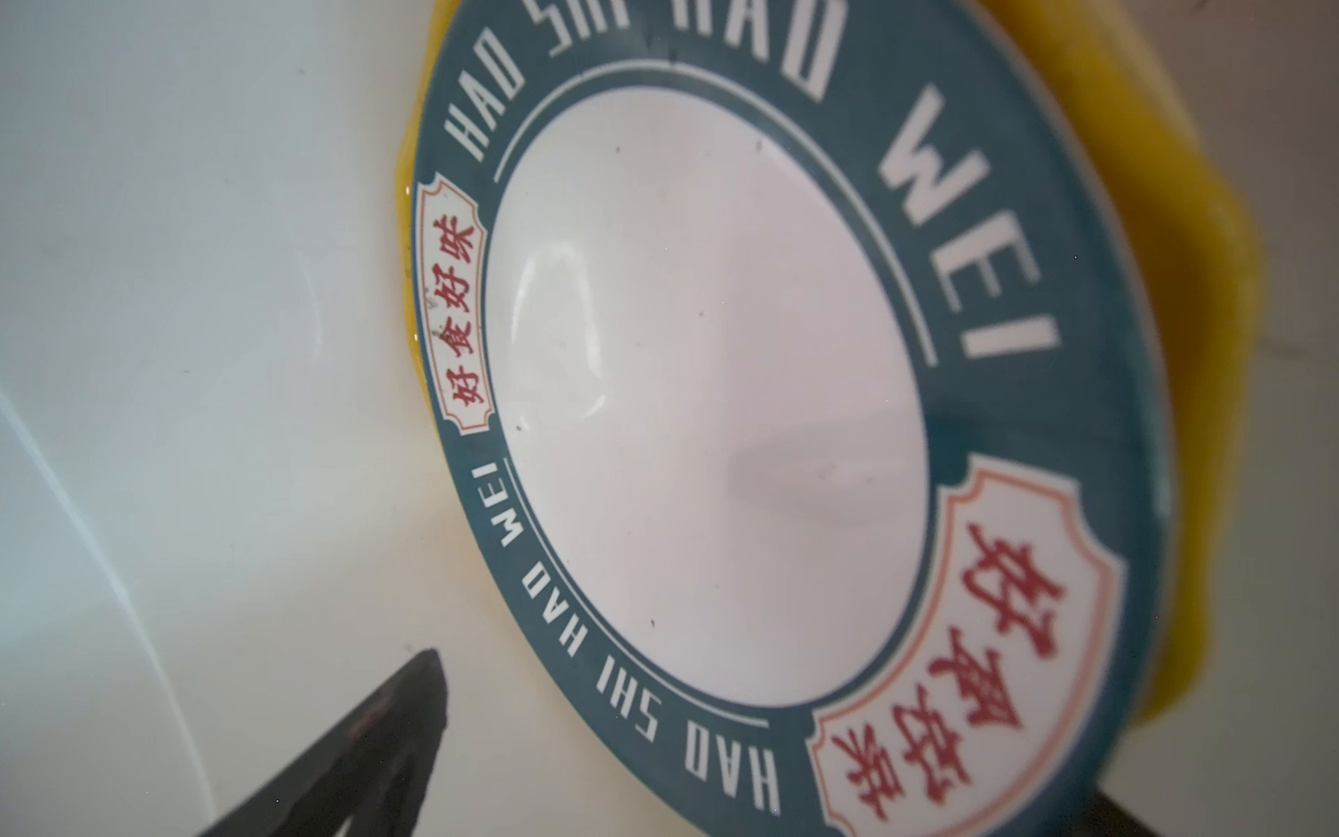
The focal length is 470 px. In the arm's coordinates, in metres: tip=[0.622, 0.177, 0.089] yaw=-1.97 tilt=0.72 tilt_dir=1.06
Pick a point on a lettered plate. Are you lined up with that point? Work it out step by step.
Lettered plate: pixel (792, 370)
Spot straight below the gripper: (719, 622)
Offset right in the picture ≈ 0.010 m
Offset up in the picture ≈ 0.058 m
Picture right, in the arm's axes = (cos(yaw), sin(yaw)) = (cos(-1.97), sin(-1.97)) = (-0.389, -0.921)
Picture up, in the arm's axes = (-sin(yaw), cos(yaw)) = (0.921, -0.389)
Move = offset right * picture right + offset up * picture up = 0.010 * (-0.389, -0.921) + 0.058 * (0.921, -0.389) = (0.050, -0.032) m
Goal = tip + move = (0.622, 0.177) + (0.050, -0.032) = (0.672, 0.145) m
Length of the move = sqrt(0.050^2 + (-0.032)^2) = 0.059 m
Lined up (within 0.02 m)? 0.059 >= 0.02, so no
